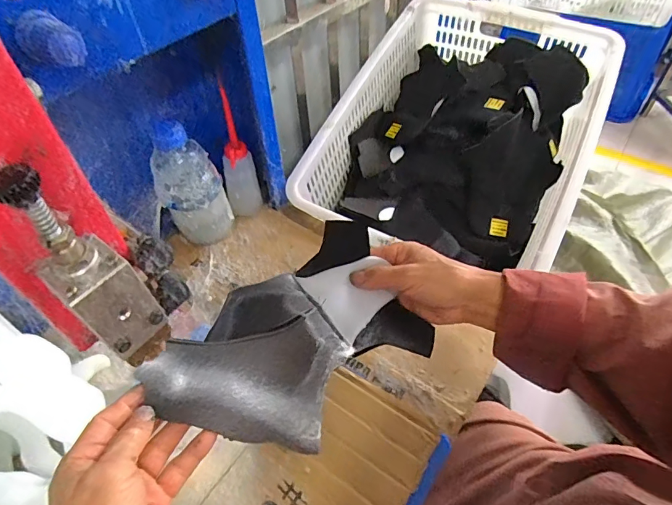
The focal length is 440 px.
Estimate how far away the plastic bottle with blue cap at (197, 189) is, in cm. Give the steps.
Endpoints: (153, 126), (221, 240)
Physical size ≈ 18.6 cm
Size in pixels = √((221 − 153)² + (240 − 126)²) = 133 px
Depth = focal length × physical size ÷ size in pixels = 440 × 18.6 ÷ 133 = 61.5 cm
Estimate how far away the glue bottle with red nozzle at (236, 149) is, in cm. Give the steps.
Endpoints: (217, 78), (250, 216)
Physical size ≈ 20.7 cm
Size in pixels = √((250 − 217)² + (216 − 78)²) = 142 px
Depth = focal length × physical size ÷ size in pixels = 440 × 20.7 ÷ 142 = 64.1 cm
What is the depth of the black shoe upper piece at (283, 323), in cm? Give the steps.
Endpoints: (145, 402), (367, 229)
Physical size ≈ 25.8 cm
Size in pixels = √((367 − 145)² + (402 − 229)²) = 281 px
Depth = focal length × physical size ÷ size in pixels = 440 × 25.8 ÷ 281 = 40.4 cm
